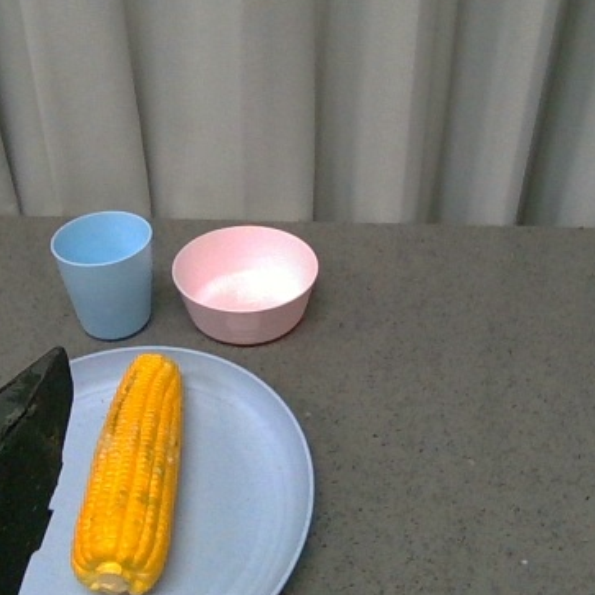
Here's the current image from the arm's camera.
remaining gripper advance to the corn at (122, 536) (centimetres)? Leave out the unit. 12.4
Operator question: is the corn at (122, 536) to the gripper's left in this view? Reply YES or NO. YES
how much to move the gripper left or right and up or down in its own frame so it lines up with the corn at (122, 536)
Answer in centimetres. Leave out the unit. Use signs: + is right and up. [-8.4, -23.0]
